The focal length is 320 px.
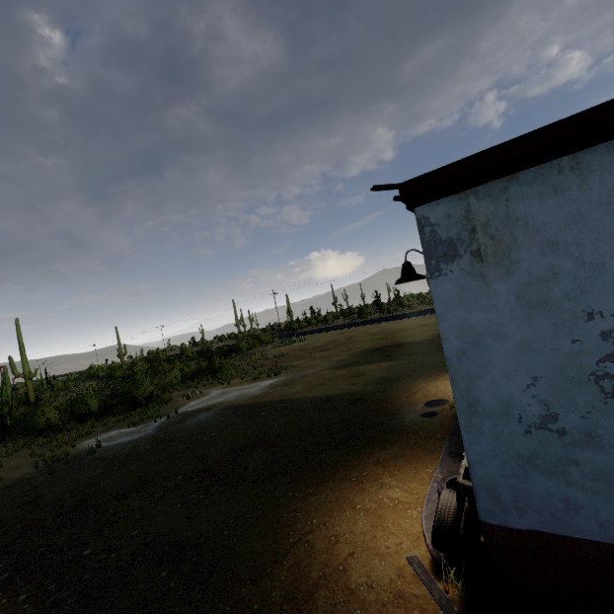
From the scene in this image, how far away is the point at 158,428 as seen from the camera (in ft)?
46.1

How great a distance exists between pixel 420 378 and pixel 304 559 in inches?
359

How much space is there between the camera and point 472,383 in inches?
120

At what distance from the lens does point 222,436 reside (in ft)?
35.2

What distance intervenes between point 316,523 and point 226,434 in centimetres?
662

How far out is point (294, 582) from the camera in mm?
3991

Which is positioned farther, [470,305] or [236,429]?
[236,429]

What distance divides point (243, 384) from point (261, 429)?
32.8 ft

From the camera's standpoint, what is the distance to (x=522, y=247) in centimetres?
271

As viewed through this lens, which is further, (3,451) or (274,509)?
(3,451)

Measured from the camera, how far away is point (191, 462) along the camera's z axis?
358 inches

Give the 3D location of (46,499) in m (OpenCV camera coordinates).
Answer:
(-7.31, 5.43, 8.90)

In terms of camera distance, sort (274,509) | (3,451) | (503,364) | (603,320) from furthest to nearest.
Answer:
(3,451)
(274,509)
(503,364)
(603,320)

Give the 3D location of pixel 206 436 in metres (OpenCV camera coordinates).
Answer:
(-3.52, 4.57, 11.12)

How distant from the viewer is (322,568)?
4.10 m

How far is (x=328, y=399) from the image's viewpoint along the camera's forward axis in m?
12.4

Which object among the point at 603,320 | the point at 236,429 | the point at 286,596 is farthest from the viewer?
the point at 236,429

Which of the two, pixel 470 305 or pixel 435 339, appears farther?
pixel 435 339

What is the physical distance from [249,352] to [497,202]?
36.1 m

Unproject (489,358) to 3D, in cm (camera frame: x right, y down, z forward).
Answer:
(169, 49, 294)

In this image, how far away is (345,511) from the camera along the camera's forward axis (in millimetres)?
5103

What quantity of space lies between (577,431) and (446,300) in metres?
1.49

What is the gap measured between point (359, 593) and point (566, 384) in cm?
319
